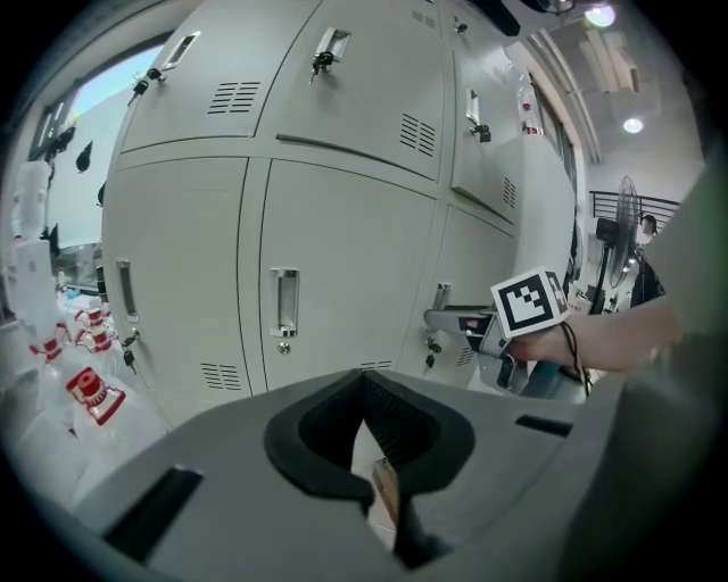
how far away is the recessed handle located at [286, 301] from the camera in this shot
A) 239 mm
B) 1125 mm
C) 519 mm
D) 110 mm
A
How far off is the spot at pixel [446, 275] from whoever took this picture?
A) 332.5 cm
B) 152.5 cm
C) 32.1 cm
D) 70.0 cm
C
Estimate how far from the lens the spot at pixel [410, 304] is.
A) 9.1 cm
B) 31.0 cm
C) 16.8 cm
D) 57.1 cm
B
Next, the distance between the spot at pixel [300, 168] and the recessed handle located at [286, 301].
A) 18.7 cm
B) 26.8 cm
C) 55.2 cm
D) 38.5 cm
A
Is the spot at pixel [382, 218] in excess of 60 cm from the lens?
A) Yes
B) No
B
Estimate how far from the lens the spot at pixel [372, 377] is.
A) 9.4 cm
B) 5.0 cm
A
